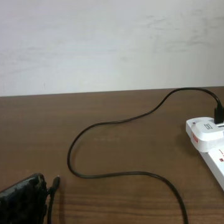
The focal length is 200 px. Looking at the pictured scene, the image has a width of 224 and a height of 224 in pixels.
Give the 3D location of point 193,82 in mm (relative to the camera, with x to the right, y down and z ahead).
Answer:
(246, -90, 582)

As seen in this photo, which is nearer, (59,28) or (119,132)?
(119,132)

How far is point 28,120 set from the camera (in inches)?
21.82

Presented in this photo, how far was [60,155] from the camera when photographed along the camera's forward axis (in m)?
0.403

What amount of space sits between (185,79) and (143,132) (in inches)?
10.26

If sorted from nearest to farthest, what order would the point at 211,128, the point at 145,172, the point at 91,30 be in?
the point at 211,128 → the point at 145,172 → the point at 91,30

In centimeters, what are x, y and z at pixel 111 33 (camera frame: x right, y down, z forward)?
(-0.1, -21.5, 56.2)

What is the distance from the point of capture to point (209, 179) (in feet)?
0.942

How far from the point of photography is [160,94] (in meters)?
0.577

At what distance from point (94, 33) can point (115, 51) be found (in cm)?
7.4

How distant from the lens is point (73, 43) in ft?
1.954

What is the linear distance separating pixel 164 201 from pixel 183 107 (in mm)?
278

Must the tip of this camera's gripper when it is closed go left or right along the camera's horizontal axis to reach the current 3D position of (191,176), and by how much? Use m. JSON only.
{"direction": "right", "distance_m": 0.109}

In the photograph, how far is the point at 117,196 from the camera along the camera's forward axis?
295 millimetres

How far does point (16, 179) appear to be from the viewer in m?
0.367

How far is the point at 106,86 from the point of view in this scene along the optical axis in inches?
25.27

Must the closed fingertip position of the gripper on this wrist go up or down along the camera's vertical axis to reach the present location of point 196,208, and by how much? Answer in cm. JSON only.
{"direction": "down", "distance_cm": 9.3}

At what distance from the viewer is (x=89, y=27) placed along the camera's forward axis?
1.854ft

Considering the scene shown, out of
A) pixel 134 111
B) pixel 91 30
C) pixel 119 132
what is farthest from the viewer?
pixel 91 30

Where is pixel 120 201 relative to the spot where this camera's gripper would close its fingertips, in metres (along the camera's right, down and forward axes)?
(-0.002, 0.092, 0.193)

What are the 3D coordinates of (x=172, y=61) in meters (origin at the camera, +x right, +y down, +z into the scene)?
(0.176, -0.145, 0.564)

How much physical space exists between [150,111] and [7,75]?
1.540 feet

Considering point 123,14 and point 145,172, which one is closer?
point 145,172

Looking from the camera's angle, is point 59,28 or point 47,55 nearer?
point 59,28

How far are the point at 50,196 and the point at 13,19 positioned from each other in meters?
0.501

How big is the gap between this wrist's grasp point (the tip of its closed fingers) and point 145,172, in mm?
241

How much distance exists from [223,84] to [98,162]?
444 mm
